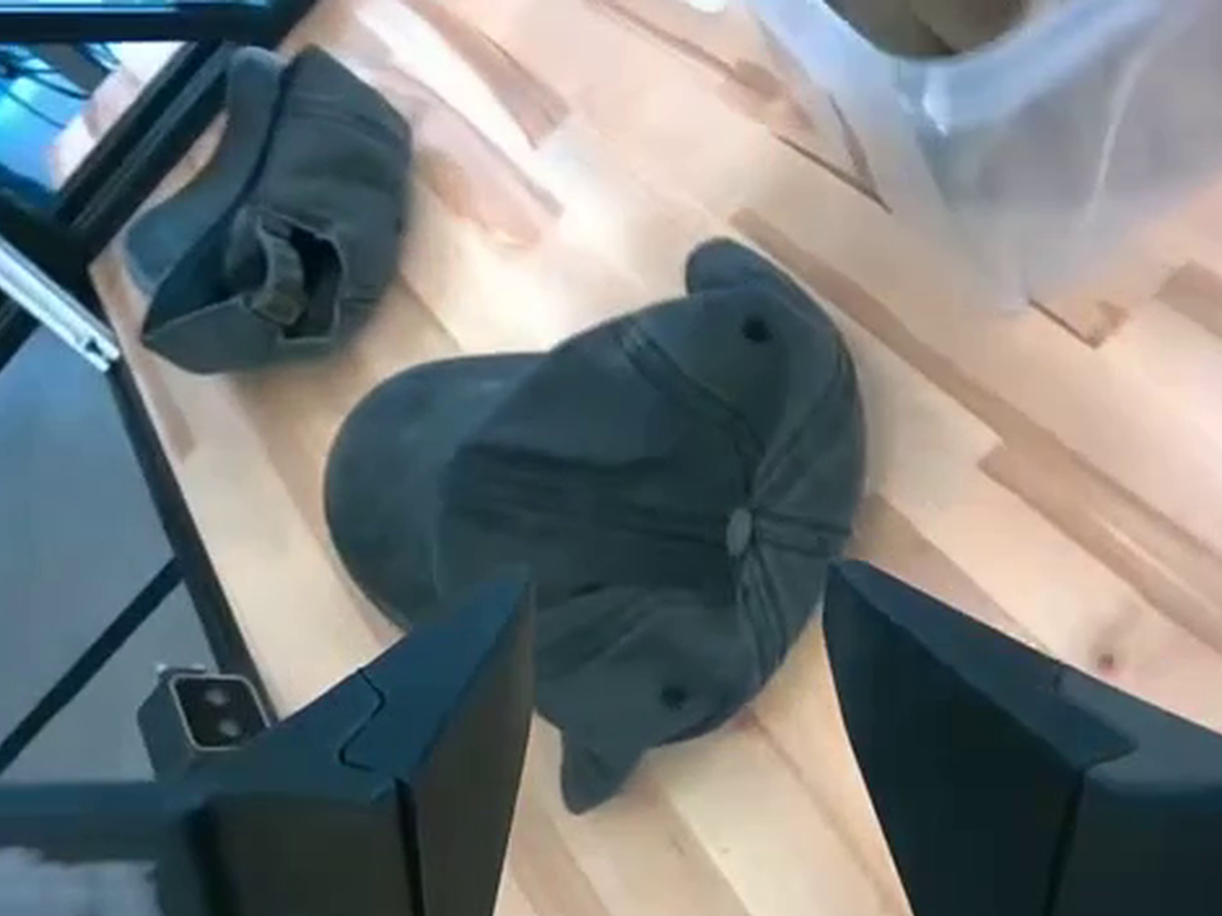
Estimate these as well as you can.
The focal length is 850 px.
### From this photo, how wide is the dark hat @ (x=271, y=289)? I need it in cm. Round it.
9

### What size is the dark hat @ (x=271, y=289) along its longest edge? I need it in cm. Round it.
18

